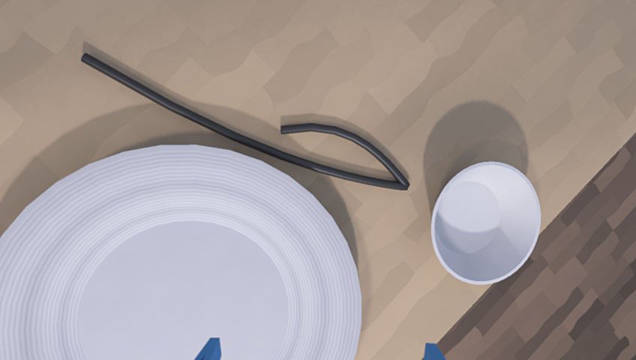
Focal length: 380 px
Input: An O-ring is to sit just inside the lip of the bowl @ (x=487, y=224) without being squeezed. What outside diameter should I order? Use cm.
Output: 7.9
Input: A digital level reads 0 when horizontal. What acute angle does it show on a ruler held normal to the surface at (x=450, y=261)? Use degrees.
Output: 31
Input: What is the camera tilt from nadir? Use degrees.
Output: 14
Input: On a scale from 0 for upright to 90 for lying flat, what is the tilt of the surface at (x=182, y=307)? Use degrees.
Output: 90
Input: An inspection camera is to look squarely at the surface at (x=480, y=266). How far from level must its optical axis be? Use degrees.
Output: 30
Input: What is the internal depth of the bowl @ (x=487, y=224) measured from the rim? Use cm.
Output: 2.2
